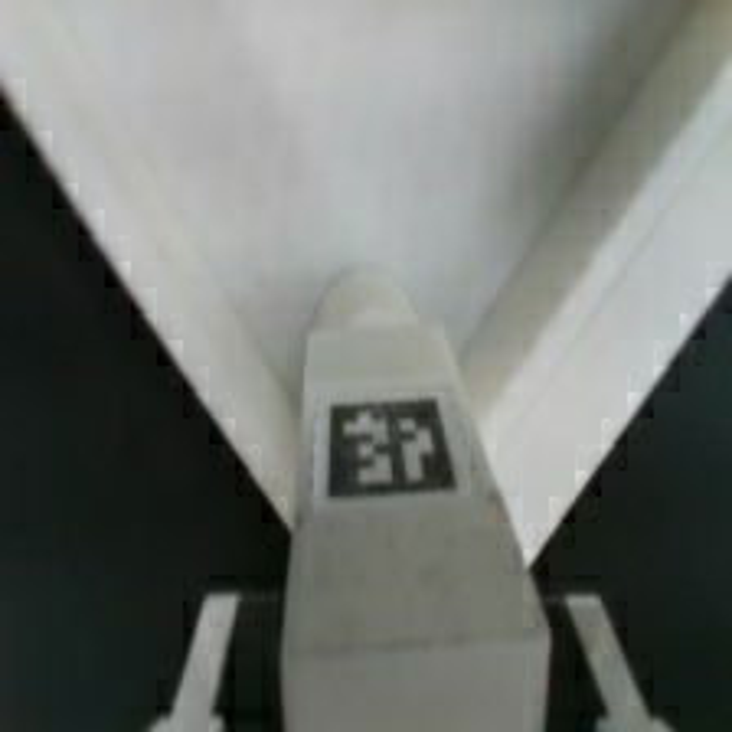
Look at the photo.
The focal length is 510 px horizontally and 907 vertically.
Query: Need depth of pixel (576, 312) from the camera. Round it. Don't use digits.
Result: Thirteen centimetres.
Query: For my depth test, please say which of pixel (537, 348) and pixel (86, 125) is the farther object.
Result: Pixel (537, 348).
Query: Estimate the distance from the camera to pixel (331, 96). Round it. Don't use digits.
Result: Thirteen centimetres.
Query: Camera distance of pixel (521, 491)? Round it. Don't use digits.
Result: Thirteen centimetres.
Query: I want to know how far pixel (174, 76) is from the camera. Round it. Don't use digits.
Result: Thirteen centimetres.
